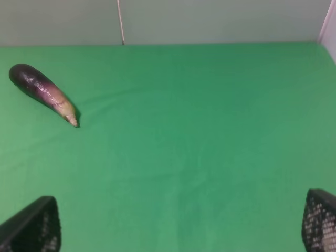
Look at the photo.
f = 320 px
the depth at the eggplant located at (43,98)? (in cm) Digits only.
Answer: 52.1
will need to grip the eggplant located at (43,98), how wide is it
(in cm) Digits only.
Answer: 3.8
